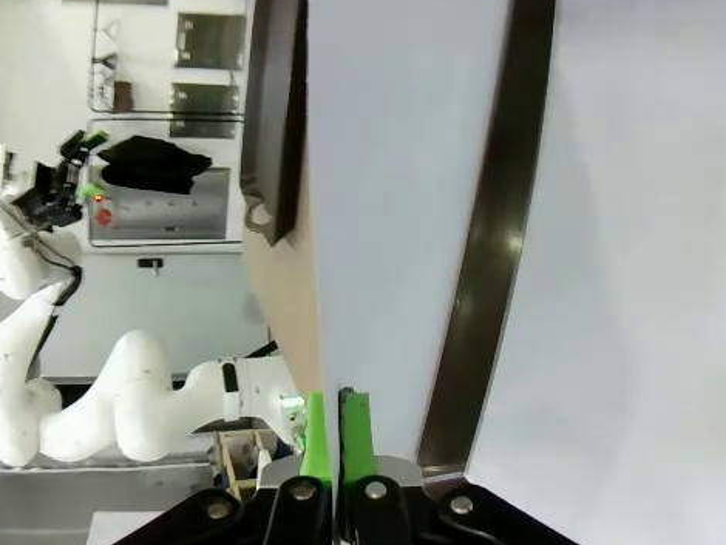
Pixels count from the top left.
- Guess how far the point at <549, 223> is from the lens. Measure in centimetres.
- 27.0 centimetres
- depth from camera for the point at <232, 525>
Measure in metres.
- 0.091 metres
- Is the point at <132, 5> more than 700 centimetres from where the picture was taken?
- No
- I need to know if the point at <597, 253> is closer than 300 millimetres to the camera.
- Yes
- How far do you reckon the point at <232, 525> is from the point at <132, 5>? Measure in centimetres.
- 423.3 centimetres
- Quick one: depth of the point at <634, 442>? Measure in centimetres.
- 21.2 centimetres
